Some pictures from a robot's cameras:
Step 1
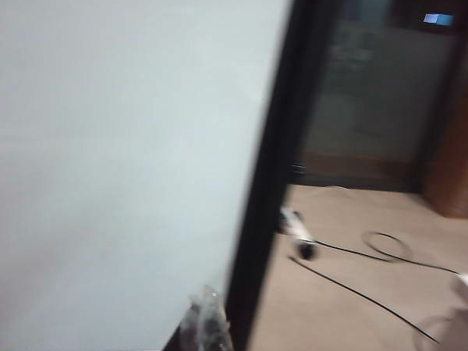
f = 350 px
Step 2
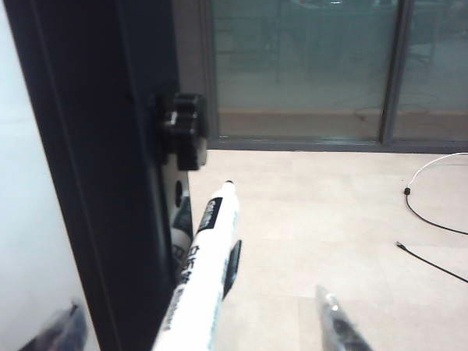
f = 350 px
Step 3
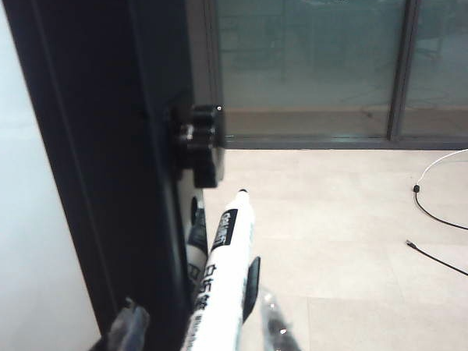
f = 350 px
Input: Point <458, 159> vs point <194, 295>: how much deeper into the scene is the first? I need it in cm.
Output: Relative to the camera, point <458, 159> is deeper than point <194, 295> by 193.3 cm.
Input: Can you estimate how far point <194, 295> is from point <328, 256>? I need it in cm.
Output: distance from point <328, 256> to point <194, 295> is roughly 132.4 cm
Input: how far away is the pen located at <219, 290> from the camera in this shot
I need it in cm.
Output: In camera coordinates, the pen located at <219, 290> has a depth of 11.2 cm.
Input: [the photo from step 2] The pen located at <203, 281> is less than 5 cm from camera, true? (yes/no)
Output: No
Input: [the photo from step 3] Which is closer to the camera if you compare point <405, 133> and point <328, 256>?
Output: For point <405, 133> versus point <328, 256>, closer to the camera is point <328, 256>.
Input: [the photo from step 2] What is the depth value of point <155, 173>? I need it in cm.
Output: The z-distance from the camera to point <155, 173> is 9.8 cm.
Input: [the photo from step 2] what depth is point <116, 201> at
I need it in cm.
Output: The picture puts point <116, 201> at a depth of 9.9 cm.
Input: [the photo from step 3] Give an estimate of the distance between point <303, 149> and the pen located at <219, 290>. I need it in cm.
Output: The segment joining point <303, 149> and the pen located at <219, 290> has a length of 209.9 cm.
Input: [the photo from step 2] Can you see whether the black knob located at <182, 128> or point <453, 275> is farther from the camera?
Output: Measured from the camera, the farther of the black knob located at <182, 128> and point <453, 275> is point <453, 275>.
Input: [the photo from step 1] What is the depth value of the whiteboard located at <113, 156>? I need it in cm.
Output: The whiteboard located at <113, 156> has a depth from the camera of 29.1 cm.
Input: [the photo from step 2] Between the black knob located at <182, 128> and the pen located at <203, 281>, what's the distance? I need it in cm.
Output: Straight-line distance, the black knob located at <182, 128> to the pen located at <203, 281>: 4.9 cm.
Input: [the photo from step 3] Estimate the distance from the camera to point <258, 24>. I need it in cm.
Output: The distance from the camera to point <258, 24> is 183.7 cm.
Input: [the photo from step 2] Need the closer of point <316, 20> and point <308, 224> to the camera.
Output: Of the two, point <316, 20> and point <308, 224>, the one nearest the camera is point <308, 224>.
